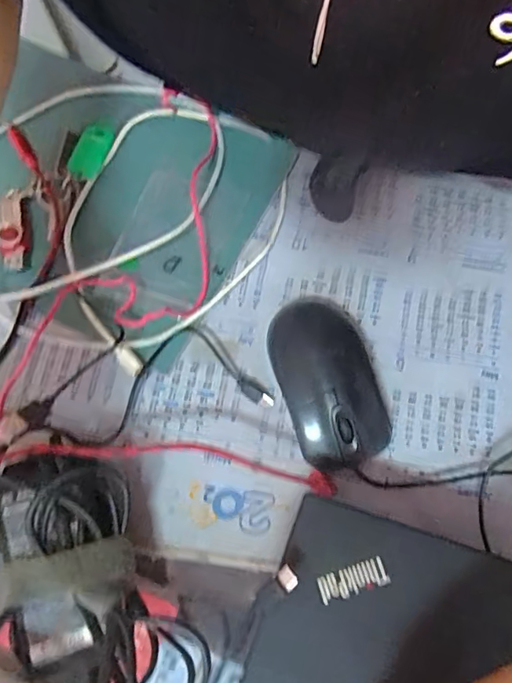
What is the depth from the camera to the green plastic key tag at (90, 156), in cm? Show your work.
Opposite edges: (103, 125), (77, 180)
True span across the line of sight ≈ 4.4 cm
Span in pixels = sqrt((103 - 77)^2 + (180 - 125)^2) = 61 px
Focal length ≈ 520 px
Distance from the camera = focal length * true span / span in pixels = 520 * 4.4 / 61 = 37.5 cm
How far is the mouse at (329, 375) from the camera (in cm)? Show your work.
Opposite edges: (298, 299), (357, 466)
True span across the line of sight ≈ 10.9 cm
Span in pixels = sqrt((357 - 298)^2 + (466 - 299)^2) = 177 px
Distance from the camera = focal length * true span / span in pixels = 520 * 10.9 / 177 = 32.0 cm
